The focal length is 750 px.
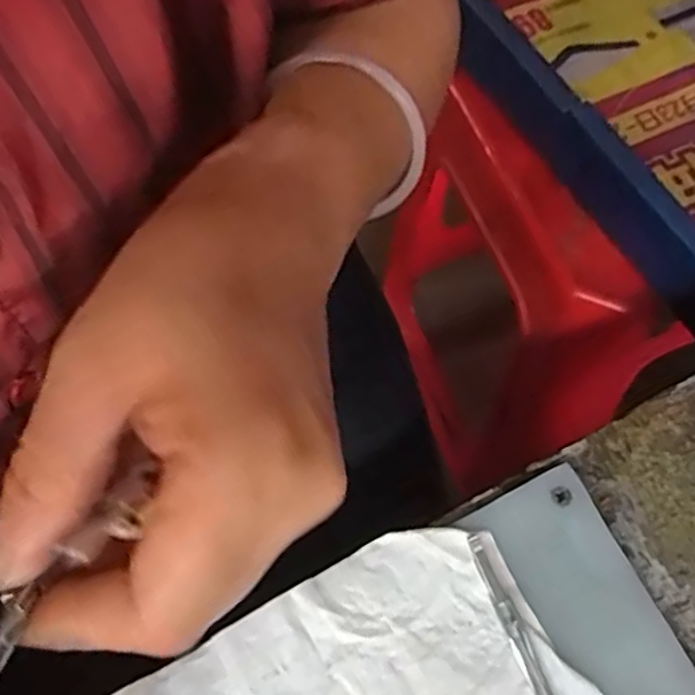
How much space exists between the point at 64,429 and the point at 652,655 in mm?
171

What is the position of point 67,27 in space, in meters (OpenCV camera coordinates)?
(-0.073, -0.083, 0.214)

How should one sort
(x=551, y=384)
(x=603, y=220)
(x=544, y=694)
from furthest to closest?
(x=551, y=384) → (x=603, y=220) → (x=544, y=694)

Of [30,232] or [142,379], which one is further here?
[30,232]

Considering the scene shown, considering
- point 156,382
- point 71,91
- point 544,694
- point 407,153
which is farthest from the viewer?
point 407,153

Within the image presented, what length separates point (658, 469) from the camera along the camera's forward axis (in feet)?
0.800

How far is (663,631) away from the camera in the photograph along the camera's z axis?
21.1 centimetres

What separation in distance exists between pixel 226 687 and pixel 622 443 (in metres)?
0.148

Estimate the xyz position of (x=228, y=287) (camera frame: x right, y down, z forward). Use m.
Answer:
(-0.026, -0.013, 0.173)

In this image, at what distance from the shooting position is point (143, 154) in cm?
23.9

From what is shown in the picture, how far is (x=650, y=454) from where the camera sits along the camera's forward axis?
24.6 centimetres

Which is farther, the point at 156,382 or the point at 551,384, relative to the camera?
the point at 551,384

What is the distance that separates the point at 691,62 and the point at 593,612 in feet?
1.616

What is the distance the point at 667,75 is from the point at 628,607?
0.468m

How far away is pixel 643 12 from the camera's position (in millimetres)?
599

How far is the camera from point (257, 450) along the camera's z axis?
15.6 centimetres

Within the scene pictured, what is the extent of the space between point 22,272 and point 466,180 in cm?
41.0

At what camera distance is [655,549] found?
0.231m

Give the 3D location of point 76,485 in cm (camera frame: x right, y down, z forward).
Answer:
(-6.0, 3.1, 17.0)

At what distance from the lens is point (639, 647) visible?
0.208 meters

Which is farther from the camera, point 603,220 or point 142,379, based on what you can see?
point 603,220

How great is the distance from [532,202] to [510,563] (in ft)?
1.137

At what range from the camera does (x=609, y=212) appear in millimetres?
470
